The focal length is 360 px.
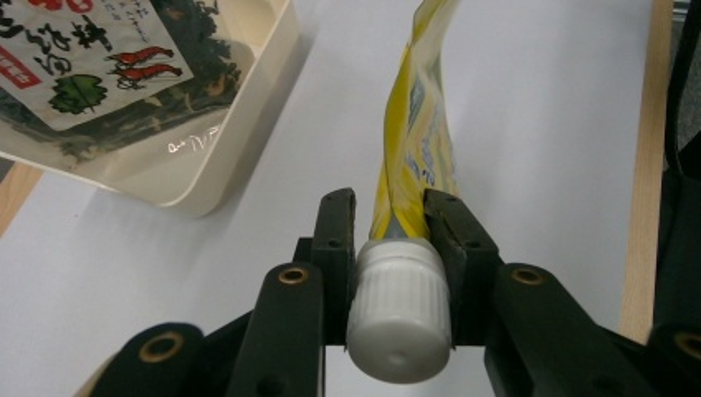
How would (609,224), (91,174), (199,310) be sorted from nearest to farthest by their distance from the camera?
(609,224), (199,310), (91,174)

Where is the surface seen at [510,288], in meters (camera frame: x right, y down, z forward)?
(0.031, 0.017, 0.070)

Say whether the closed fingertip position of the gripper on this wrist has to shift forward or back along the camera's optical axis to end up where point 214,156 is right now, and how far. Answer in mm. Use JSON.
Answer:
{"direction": "forward", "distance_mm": 152}

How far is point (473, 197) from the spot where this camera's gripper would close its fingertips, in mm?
178

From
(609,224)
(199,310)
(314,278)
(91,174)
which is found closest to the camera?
(314,278)

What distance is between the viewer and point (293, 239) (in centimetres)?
28.3

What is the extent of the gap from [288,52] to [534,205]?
0.252 metres

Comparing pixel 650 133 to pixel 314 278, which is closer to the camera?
pixel 314 278

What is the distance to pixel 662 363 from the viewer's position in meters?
0.058

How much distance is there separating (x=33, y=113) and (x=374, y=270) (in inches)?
10.47

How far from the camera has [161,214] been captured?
12.15 inches

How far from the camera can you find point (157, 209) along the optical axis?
311mm

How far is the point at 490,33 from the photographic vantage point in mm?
319

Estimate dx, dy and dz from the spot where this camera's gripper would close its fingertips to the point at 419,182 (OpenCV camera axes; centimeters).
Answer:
(1.3, -1.3, 0.6)

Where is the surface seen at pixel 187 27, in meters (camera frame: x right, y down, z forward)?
(-0.108, -0.113, 0.235)

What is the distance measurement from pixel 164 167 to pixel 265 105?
0.106 metres

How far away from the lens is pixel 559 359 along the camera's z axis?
0.171ft

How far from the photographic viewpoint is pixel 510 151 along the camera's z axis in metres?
0.279

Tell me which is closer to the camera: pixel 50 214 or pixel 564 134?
pixel 564 134

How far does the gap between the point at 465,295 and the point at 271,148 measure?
262mm

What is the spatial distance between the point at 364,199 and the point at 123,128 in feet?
0.627

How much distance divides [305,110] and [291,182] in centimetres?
7.1

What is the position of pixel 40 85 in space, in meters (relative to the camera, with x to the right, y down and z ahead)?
(-0.190, -0.070, 0.218)

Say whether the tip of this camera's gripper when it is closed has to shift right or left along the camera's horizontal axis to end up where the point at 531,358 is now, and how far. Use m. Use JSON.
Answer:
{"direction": "right", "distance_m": 0.018}

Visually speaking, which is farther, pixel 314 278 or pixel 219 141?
pixel 219 141

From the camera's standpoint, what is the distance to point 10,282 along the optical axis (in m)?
0.309

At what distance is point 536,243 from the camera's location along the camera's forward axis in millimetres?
253
